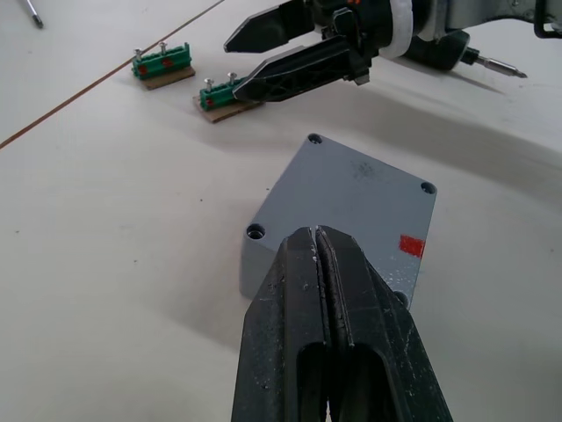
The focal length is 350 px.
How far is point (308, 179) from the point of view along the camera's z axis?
0.159m

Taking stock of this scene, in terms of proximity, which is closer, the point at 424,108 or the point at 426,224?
the point at 426,224

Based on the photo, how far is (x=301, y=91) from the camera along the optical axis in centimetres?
22.6

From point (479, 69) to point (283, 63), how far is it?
28.0 cm

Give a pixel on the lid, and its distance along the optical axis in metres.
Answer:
(351, 198), 0.158 metres

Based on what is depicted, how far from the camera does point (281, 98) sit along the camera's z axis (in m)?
0.231

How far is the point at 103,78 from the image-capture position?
27.4 cm

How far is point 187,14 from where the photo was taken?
0.346 metres

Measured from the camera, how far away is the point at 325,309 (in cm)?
6.5

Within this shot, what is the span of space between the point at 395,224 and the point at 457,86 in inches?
10.47

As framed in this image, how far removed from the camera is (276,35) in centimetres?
26.2

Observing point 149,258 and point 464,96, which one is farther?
point 464,96

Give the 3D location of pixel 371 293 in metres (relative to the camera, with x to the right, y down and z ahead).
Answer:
(0.017, 0.016, 0.066)

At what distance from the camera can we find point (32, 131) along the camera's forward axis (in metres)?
0.229

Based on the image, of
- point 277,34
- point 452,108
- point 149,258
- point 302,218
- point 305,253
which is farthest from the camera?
point 452,108

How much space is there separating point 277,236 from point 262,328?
3.03 inches

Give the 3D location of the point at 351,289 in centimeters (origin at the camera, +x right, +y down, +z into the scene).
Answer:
(1.3, 1.5, 6.6)

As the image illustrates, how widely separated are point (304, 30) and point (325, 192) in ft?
0.538
